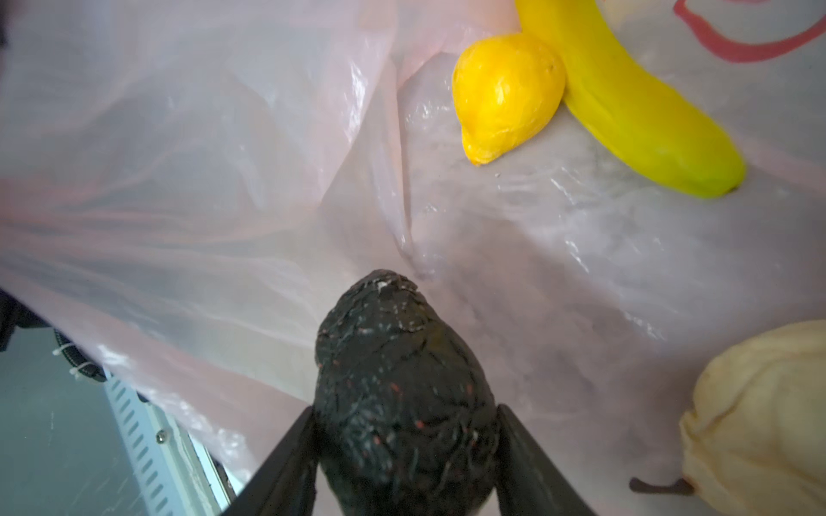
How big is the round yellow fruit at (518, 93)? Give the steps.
Actual size ≈ 5.3 cm
Opposite edges: (455, 107), (564, 84)
Size in pixels = √((564 - 455)² + (107 - 84)²) = 111 px
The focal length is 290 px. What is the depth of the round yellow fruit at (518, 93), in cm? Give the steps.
Distance = focal length · actual size / size in pixels = 290 · 5.3 / 111 = 13.8 cm
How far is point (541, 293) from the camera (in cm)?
16.4
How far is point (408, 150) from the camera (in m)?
0.20
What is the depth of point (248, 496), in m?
0.06
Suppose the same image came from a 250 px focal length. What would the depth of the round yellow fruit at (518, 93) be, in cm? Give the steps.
Distance = focal length · actual size / size in pixels = 250 · 5.3 / 111 = 11.9 cm
